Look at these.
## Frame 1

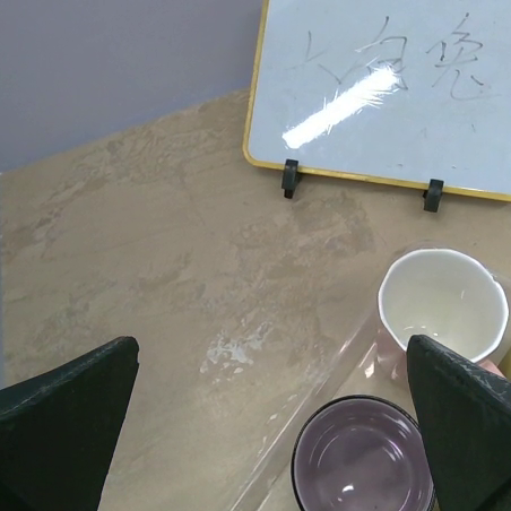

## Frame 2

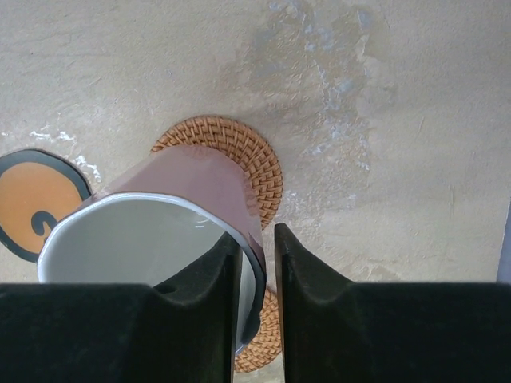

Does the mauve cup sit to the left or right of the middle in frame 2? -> Left
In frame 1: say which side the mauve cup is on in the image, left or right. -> Right
